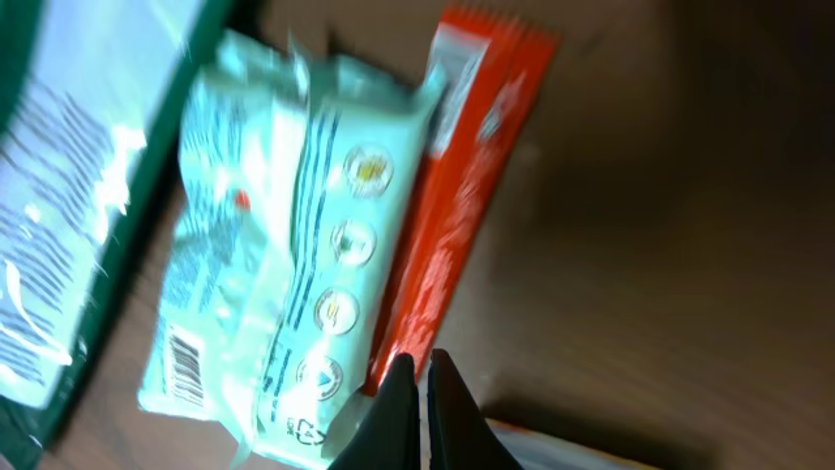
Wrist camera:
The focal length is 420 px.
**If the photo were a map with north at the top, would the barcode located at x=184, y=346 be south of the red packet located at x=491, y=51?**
yes

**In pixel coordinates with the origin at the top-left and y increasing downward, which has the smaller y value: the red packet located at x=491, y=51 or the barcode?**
the red packet

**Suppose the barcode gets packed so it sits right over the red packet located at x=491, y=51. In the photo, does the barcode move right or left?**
right

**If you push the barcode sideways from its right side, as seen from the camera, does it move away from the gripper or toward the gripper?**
away from the gripper

